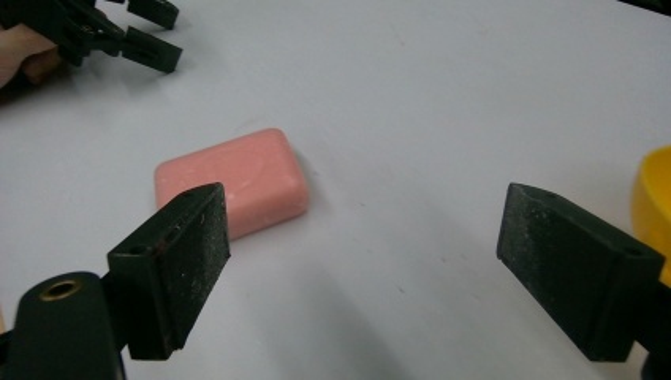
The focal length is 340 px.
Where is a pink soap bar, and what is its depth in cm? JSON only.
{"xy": [250, 162], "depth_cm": 18.6}
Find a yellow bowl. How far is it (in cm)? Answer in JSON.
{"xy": [651, 197], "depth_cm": 12.2}
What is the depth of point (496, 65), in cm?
26.4
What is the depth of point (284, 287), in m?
0.171
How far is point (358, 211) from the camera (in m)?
0.195
